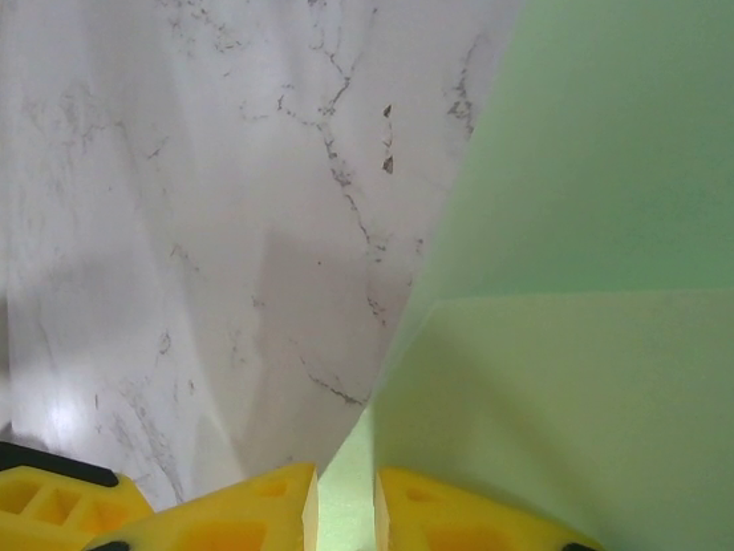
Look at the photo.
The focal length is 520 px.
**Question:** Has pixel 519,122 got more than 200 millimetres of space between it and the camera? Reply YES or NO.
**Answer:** NO

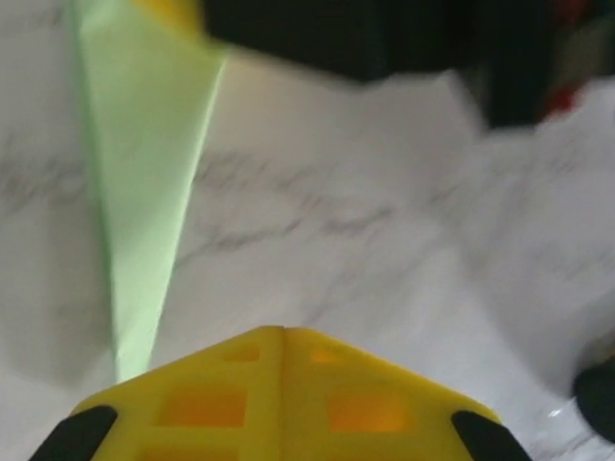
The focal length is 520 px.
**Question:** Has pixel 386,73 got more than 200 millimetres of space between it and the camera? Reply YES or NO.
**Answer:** NO

